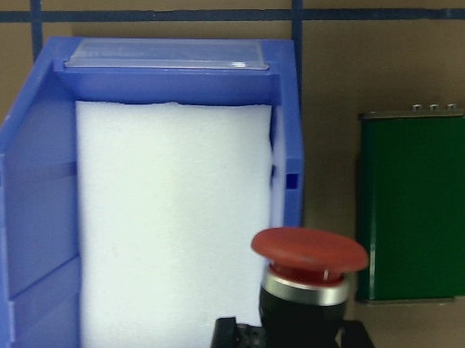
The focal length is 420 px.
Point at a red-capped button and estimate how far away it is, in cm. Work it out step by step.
Position in the image: (307, 255)
Edge pixels: (252, 246), (365, 266)
Span in the image = √((365 - 252)² + (266 - 246)²) = 115 px
Real span ≈ 4.2 cm
Distance = focal length × real span / span in the image = 420 × 4.2 / 115 = 15.3 cm
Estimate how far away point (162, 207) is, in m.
0.372
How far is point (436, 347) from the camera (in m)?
0.437
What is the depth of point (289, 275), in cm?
15.0
